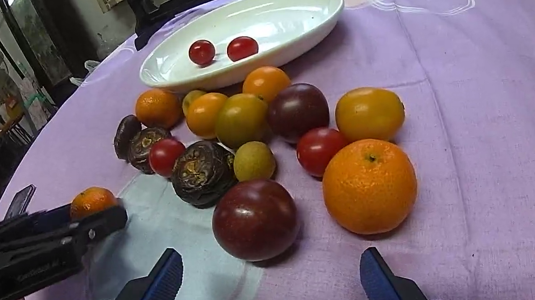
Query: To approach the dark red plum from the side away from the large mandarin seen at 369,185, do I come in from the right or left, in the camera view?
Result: left
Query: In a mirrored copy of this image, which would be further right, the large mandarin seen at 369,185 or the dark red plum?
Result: the dark red plum
